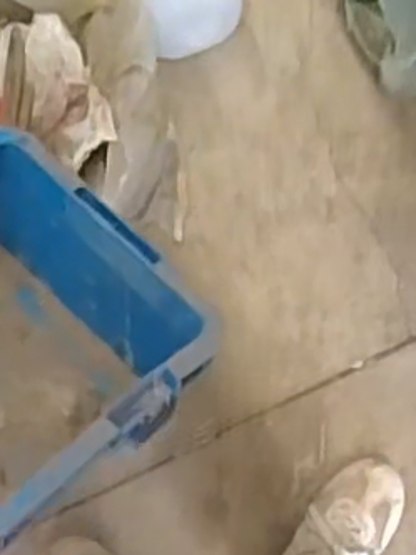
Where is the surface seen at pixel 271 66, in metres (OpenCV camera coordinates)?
(0.073, -0.241, 1.208)

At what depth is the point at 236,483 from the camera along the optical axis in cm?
121.0

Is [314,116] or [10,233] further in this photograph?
[314,116]

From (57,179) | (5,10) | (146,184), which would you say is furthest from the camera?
(146,184)

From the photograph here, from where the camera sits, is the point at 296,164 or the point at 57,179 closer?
the point at 57,179

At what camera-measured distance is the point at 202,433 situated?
1216 mm

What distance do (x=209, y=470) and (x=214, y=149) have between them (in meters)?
0.384

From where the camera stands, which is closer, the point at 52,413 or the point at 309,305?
the point at 52,413

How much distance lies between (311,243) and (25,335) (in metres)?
0.515

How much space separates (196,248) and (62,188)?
1.629 ft

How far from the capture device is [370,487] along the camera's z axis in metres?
1.176

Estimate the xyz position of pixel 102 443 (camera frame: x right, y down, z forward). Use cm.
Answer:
(-6.5, 10.3, 61.4)

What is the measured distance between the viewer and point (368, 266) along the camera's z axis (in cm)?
121.6

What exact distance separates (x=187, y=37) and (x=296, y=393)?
424 millimetres

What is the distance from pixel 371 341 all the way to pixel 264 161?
24.9 centimetres

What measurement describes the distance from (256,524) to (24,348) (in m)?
0.540

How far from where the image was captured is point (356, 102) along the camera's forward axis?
119.8 centimetres

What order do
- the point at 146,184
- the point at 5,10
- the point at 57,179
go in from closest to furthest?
the point at 57,179, the point at 5,10, the point at 146,184

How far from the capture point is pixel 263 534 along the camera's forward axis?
121.1 cm

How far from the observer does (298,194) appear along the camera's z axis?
47.39 inches

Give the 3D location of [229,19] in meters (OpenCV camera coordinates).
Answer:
(0.023, -0.275, 1.133)

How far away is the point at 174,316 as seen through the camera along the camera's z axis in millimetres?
703

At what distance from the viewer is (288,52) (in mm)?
1205
